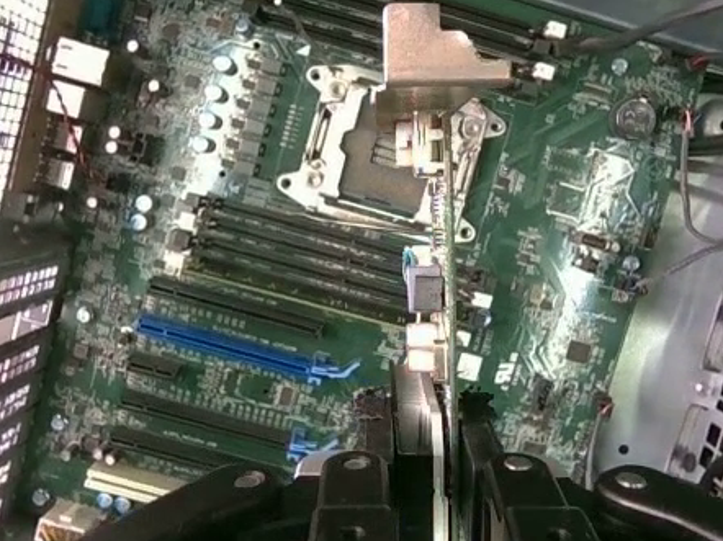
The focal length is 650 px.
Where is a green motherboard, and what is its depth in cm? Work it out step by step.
Location: (234, 319)
Opposite edges: (68, 194), (627, 324)
Size in pixels = √((627 − 68)² + (324 − 194)²) = 574 px
Physical size ≈ 29.2 cm
Depth = focal length × physical size / size in pixels = 650 × 29.2 / 574 = 33.1 cm
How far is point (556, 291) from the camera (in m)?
0.332
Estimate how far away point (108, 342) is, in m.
0.329
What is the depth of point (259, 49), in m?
0.319
